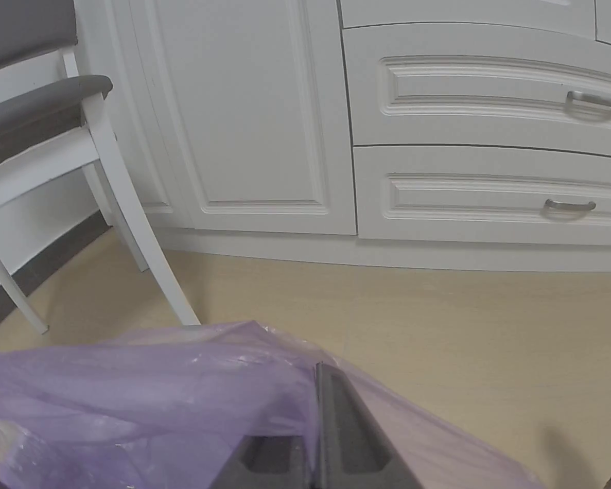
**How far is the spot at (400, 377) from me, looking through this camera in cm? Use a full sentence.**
Looking through the camera, the spot at (400, 377) is about 35.5 centimeters away.

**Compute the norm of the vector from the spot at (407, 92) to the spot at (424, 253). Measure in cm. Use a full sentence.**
The spot at (407, 92) and the spot at (424, 253) are 30.5 centimeters apart.

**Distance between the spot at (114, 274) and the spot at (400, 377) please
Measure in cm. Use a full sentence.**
Taking depth into account, the spot at (114, 274) and the spot at (400, 377) are 78.1 centimeters apart.

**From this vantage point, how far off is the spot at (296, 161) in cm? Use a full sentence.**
The spot at (296, 161) lies at roughly 46.5 centimeters from the camera.

